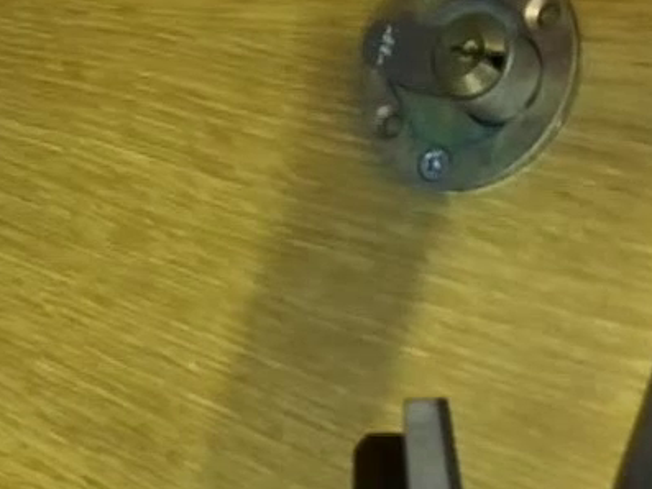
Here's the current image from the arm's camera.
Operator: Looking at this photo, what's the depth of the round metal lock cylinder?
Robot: Approximately 206 mm
